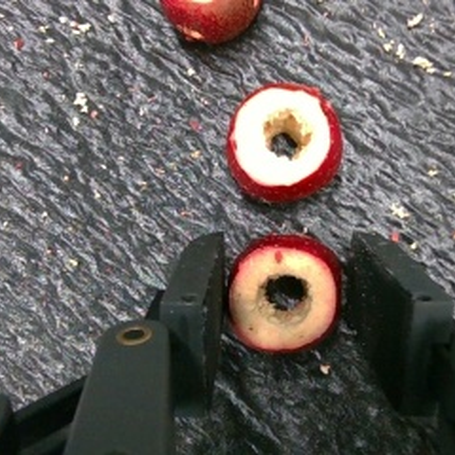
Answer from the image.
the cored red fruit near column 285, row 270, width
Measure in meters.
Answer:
0.025 meters
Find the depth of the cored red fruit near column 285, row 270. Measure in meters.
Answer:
0.100 meters
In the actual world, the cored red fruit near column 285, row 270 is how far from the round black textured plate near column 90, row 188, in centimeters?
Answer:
6.8 centimeters
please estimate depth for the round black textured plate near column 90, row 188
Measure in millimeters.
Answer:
127 millimeters
